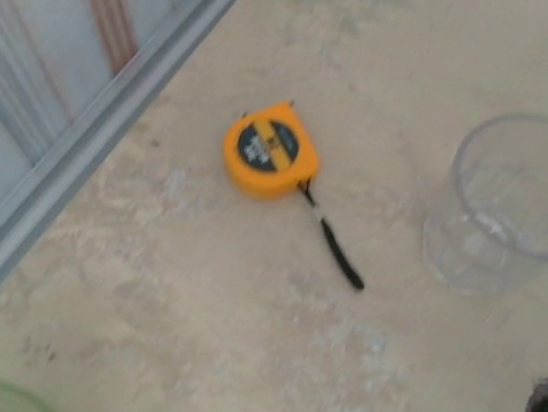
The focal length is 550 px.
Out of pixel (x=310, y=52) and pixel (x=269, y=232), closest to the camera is pixel (x=269, y=232).
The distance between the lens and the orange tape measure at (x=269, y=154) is 36.1 centimeters.
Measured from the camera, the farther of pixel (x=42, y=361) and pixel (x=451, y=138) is pixel (x=451, y=138).
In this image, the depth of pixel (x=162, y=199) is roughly 36.6 centimeters.
